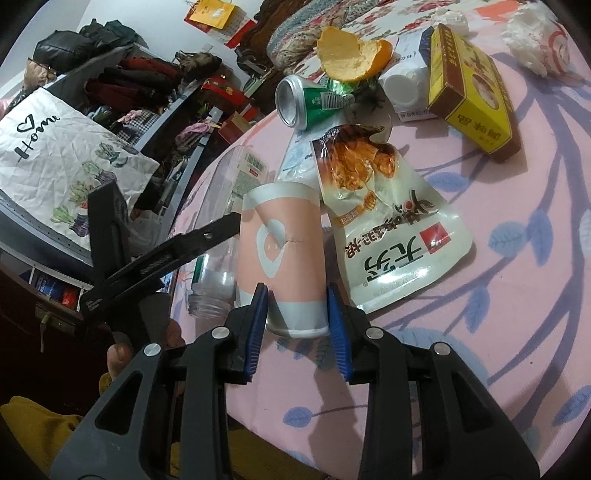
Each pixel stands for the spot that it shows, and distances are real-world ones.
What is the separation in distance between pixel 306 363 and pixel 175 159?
1581 millimetres

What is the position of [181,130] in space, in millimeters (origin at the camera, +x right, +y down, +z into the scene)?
(-898, -835, 1486)

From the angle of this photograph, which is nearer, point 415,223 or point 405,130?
point 415,223

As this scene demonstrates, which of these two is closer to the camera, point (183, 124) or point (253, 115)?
point (183, 124)

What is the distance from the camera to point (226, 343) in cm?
7.2

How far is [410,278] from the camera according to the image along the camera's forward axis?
0.111 metres

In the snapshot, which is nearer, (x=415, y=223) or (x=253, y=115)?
(x=415, y=223)

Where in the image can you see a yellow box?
[469, 85]

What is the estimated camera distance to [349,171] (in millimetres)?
143

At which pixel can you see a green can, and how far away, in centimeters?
(310, 102), 17.4 centimeters

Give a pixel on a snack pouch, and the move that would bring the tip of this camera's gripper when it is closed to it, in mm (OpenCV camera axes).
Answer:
[388, 236], offset (53, -36, -3)

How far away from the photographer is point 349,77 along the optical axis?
6.45 inches

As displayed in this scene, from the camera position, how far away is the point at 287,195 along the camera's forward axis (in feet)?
0.401

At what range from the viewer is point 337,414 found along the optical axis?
0.349 feet

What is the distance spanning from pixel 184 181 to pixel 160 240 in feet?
1.385

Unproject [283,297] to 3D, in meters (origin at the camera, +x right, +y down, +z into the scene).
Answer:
(-0.006, 0.030, 0.108)

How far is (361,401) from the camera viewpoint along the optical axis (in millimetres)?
102

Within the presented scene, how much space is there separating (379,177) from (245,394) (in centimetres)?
20.5

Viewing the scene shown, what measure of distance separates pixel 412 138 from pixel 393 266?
0.363 feet

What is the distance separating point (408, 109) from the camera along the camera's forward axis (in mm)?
149

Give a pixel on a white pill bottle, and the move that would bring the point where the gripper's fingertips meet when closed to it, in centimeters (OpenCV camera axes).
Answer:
(405,85), offset (8.1, -15.0, -0.1)
